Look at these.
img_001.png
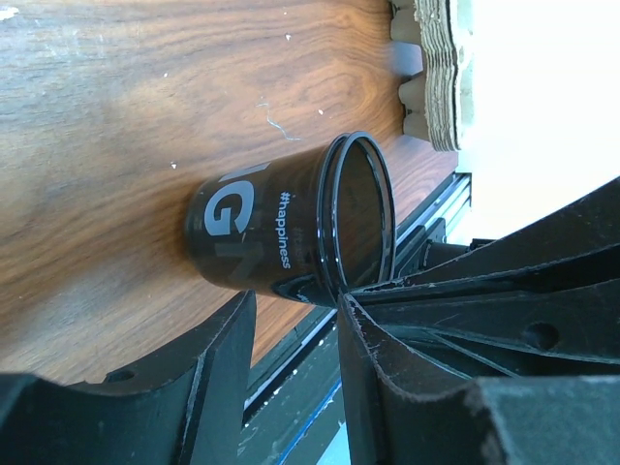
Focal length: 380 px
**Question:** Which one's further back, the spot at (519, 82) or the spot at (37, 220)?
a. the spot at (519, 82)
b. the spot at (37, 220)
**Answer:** a

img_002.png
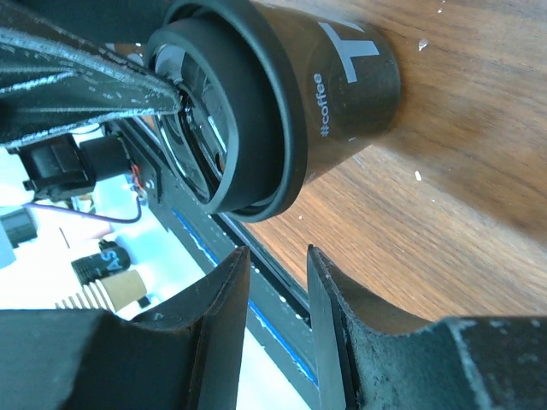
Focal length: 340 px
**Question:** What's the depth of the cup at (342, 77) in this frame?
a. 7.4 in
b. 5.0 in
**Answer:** b

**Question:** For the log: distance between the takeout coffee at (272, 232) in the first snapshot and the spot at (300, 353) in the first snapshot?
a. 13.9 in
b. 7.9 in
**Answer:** b

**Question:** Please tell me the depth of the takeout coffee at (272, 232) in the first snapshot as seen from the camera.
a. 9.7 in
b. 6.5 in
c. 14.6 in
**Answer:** b

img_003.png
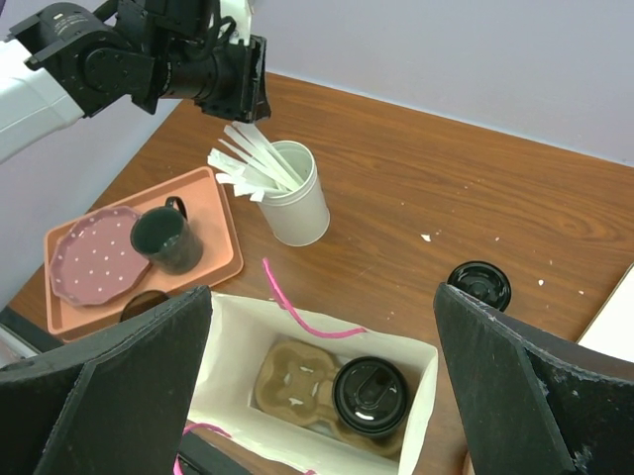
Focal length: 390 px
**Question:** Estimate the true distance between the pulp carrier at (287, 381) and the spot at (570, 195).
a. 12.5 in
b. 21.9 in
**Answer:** b

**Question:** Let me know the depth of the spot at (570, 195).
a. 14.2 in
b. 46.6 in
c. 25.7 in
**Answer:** c

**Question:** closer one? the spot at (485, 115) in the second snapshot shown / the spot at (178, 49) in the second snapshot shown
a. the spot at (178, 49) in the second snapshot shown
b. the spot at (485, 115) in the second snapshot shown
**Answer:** a

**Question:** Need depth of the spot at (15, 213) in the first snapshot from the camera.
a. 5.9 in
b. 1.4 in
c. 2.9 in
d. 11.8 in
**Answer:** a

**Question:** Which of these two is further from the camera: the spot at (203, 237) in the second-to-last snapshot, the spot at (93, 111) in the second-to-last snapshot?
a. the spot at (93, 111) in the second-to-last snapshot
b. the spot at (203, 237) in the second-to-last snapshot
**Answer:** b

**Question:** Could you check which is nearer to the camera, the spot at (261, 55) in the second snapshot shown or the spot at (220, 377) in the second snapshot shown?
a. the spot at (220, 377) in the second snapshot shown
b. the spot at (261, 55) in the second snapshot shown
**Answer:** a

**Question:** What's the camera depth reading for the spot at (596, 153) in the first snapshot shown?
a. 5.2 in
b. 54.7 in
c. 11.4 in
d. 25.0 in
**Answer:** d

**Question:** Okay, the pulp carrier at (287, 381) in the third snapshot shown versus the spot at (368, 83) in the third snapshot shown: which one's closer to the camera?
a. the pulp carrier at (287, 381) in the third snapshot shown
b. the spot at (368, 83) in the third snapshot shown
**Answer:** a

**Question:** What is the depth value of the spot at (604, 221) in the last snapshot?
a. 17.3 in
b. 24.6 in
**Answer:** b

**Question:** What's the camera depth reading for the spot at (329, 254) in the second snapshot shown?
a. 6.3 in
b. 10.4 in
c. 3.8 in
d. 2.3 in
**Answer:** b

